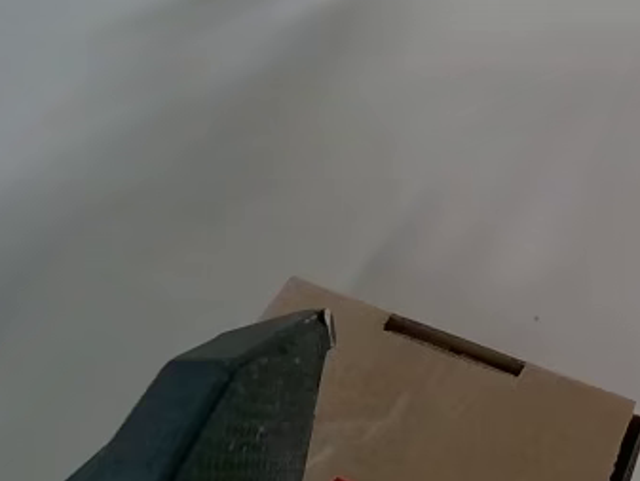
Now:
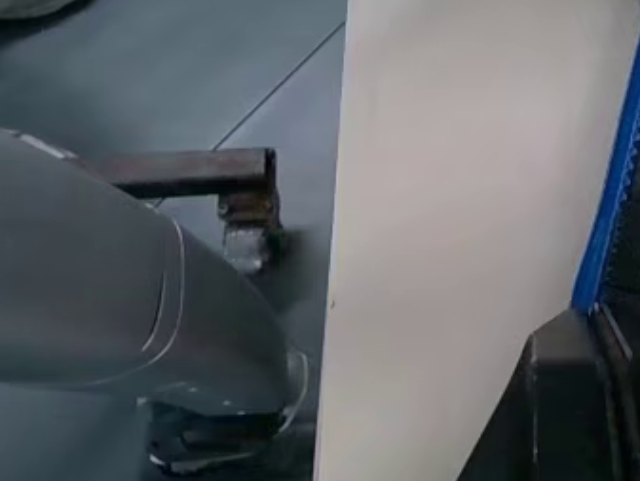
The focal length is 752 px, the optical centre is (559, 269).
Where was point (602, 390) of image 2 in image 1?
on the gripper
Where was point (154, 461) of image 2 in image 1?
out of view
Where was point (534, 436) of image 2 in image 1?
on the gripper
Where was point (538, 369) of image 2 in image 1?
on the gripper
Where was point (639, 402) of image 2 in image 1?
on the gripper
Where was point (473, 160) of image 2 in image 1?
out of view
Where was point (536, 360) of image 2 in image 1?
on the gripper
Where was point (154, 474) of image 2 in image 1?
out of view
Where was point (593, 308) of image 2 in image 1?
on the gripper
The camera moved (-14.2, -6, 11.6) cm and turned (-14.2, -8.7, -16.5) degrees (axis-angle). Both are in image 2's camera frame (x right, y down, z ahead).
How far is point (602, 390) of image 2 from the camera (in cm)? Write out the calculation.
Match in image 1: it moves with the camera, so can't triangulate
Depth ≈ 7.1 cm
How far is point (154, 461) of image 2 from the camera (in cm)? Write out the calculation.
Match in image 1: out of view, so can't triangulate
Depth ≈ 72.0 cm
